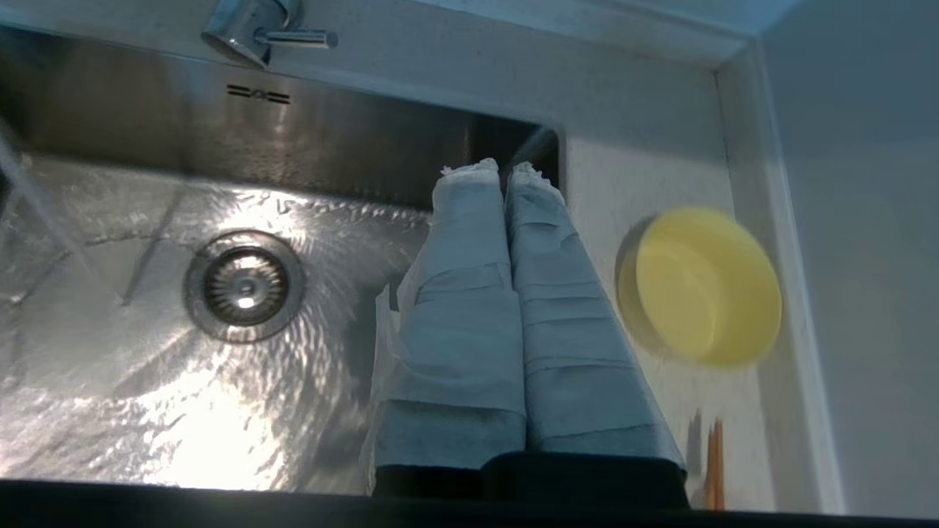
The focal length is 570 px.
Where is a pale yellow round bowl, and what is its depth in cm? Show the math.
Location: (697, 277)
Edge pixels: (624, 260), (781, 310)
Size in pixels = √((781 - 624)² + (310 - 260)²) = 165 px
Actual size ≈ 13.0 cm
Depth = focal length · actual size / size in pixels = 570 · 13.0 / 165 = 44.9 cm
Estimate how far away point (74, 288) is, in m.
0.549
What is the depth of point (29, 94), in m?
0.477
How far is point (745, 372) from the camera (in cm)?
44.7
